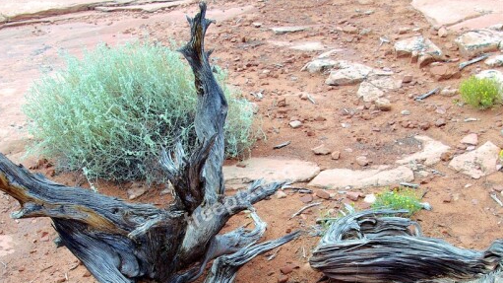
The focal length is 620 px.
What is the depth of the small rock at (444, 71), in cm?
542.6
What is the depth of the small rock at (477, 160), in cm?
421.9
